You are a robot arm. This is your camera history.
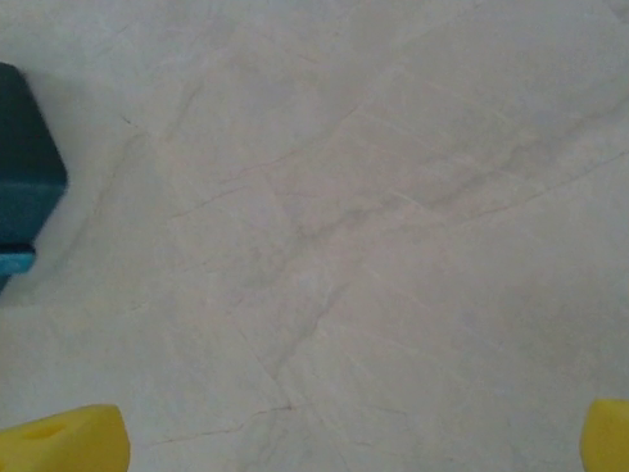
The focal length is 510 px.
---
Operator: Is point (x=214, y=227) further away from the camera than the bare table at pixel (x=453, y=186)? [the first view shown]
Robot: Yes.
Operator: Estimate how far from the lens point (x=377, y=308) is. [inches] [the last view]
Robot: 8 inches.
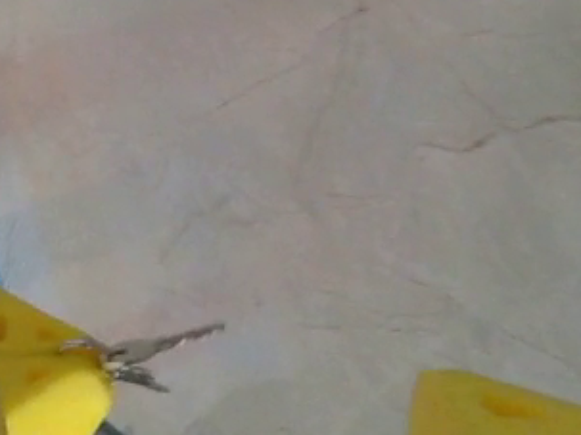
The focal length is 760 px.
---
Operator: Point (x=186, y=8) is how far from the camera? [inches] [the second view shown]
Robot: 12 inches.
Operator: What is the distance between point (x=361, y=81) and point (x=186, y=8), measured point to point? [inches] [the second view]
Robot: 4 inches.
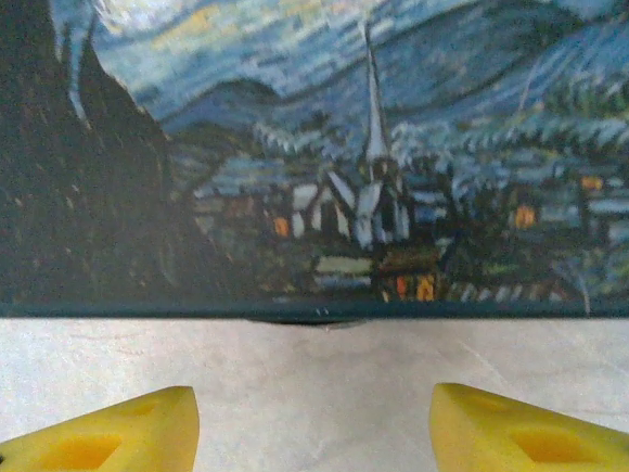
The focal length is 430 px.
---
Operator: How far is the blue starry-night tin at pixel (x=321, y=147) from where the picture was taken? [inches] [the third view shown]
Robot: 3 inches.
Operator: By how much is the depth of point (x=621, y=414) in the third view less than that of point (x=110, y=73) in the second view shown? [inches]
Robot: 10 inches.
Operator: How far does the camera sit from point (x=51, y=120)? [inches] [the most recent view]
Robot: 3 inches.
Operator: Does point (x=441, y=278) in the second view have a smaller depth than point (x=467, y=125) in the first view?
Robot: No.
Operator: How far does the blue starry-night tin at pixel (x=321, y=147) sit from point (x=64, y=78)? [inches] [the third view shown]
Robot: 2 inches.
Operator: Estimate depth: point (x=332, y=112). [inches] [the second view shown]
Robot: 10 inches.
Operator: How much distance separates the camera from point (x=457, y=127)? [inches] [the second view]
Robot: 9 inches.
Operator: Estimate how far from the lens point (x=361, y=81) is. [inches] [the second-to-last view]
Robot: 10 inches.
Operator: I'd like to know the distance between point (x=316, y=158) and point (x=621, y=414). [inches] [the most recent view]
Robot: 5 inches.
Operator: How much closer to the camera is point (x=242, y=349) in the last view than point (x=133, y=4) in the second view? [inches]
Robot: 8 inches.
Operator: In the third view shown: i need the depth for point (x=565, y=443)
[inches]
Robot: 3 inches.
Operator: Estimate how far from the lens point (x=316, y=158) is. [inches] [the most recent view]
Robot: 3 inches.
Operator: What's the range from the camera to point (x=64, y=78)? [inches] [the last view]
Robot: 3 inches.
